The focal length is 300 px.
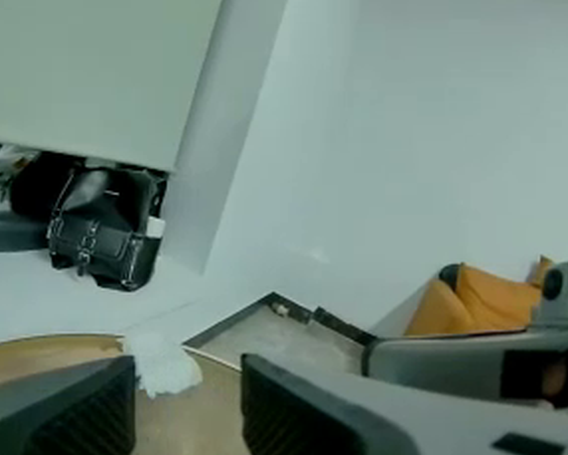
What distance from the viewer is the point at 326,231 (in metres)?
1.827

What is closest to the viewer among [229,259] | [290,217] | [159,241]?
[159,241]

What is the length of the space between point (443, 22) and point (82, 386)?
7.131ft

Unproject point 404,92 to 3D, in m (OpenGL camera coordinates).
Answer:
(0.707, 0.742, -1.648)

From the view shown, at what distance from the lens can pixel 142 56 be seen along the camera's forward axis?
2.020ft

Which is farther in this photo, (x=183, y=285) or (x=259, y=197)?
(x=259, y=197)

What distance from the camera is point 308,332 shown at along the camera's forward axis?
1739 mm

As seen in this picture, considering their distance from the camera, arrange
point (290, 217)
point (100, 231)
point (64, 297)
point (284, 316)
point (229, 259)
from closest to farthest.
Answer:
point (64, 297) → point (100, 231) → point (229, 259) → point (290, 217) → point (284, 316)

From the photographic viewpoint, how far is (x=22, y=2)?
1.026ft

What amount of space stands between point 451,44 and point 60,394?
2.115 meters

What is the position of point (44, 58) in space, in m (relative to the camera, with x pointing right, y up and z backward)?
(-0.433, 0.330, -0.397)

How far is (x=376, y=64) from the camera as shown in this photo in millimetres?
1669

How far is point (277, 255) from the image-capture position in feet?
5.268

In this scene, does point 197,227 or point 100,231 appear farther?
point 197,227

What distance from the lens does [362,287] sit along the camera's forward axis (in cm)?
180.5

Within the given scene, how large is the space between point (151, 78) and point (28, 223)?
1.713ft

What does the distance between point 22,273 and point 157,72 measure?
2.018 ft

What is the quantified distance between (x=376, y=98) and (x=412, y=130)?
0.267m

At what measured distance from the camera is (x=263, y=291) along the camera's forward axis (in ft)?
5.453

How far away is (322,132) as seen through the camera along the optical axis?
1.554 meters

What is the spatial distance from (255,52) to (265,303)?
1.420 m

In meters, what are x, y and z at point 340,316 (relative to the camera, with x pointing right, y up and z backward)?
(0.354, -0.538, -1.853)

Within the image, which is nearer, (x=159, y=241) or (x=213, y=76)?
(x=159, y=241)
